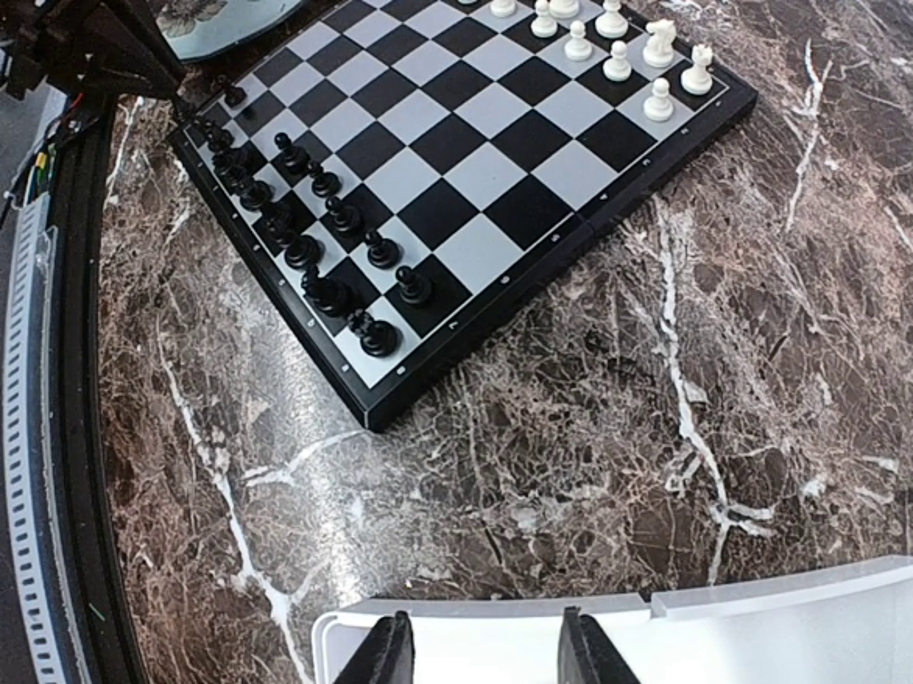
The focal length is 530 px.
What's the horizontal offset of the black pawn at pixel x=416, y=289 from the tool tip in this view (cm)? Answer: left: 3.2 cm
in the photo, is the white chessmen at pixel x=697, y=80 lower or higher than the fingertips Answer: higher
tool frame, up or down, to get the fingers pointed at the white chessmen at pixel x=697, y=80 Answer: up
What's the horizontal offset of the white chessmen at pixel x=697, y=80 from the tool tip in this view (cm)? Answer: right: 11.6 cm
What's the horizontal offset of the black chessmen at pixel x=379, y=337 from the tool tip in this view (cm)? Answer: left: 4.9 cm
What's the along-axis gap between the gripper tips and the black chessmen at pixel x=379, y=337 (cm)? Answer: 16.1 cm
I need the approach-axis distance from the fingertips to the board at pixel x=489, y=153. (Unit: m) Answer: 0.225 m
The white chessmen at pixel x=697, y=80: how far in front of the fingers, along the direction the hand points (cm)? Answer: 23.3 cm
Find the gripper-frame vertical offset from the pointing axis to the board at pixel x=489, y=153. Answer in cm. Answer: up: 7.5 cm
